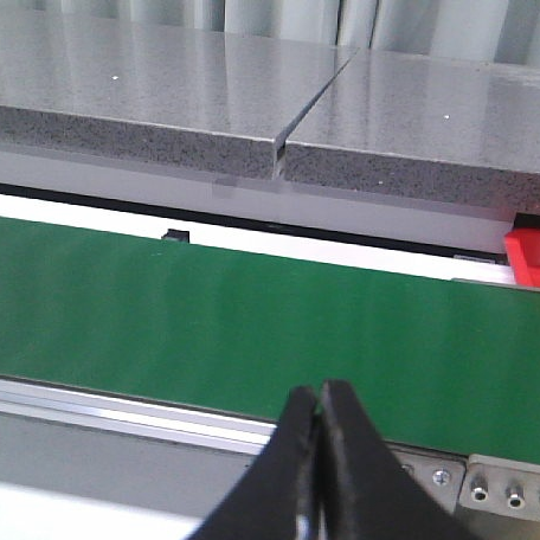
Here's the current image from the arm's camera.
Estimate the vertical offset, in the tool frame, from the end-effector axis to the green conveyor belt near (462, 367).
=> down by 8.0 centimetres
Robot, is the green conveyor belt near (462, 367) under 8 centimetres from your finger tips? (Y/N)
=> N
